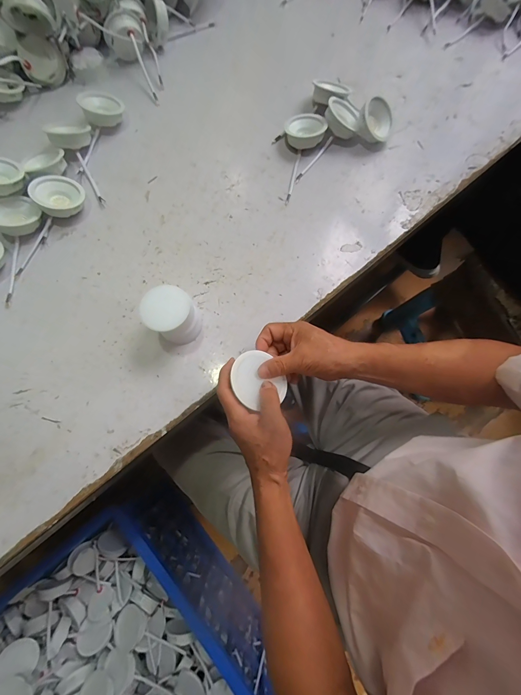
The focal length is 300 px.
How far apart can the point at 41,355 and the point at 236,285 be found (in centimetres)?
28.9

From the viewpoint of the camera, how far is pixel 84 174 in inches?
19.36

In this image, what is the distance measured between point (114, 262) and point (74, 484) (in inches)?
12.29

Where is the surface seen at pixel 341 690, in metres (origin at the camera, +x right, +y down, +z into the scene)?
(0.071, 0.299, 0.259)

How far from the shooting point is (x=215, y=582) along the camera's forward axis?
837mm

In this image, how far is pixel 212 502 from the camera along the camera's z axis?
1.552ft

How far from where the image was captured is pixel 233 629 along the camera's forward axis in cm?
74.7

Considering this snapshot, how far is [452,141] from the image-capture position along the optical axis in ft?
1.746

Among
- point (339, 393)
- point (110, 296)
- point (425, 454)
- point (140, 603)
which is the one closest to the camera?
point (425, 454)

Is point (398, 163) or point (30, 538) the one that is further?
point (398, 163)

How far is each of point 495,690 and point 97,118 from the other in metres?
0.775

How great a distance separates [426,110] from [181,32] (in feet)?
1.665

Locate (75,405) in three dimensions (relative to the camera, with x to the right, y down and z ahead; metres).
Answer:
(-0.245, 0.076, 0.393)

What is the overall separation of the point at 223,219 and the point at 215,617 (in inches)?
35.70

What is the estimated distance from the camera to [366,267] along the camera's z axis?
0.460m

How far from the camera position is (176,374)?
40.7cm

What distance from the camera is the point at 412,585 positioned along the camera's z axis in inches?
10.04

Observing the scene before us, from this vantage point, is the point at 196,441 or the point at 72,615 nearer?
the point at 196,441

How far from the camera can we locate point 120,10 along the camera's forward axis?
1.693 ft

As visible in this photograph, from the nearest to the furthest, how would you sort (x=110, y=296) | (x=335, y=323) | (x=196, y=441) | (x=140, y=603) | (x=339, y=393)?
(x=110, y=296) < (x=339, y=393) < (x=196, y=441) < (x=140, y=603) < (x=335, y=323)

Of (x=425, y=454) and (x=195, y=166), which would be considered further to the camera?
(x=195, y=166)

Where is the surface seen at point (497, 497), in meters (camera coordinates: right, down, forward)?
(0.185, 0.117, 0.232)

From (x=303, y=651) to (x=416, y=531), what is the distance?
0.147m
